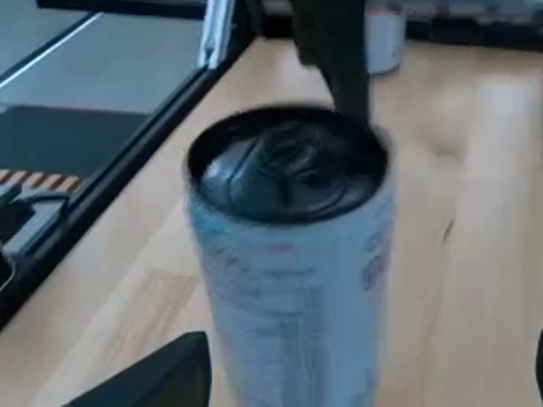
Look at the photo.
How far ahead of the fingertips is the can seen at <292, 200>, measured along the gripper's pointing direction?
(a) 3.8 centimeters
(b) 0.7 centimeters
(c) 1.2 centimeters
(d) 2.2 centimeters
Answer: (a) 3.8 centimeters
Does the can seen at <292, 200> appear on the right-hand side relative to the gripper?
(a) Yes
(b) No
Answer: (b) No
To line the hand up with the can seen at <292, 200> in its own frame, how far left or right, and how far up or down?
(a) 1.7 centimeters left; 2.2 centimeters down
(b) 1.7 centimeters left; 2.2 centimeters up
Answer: (b) 1.7 centimeters left; 2.2 centimeters up
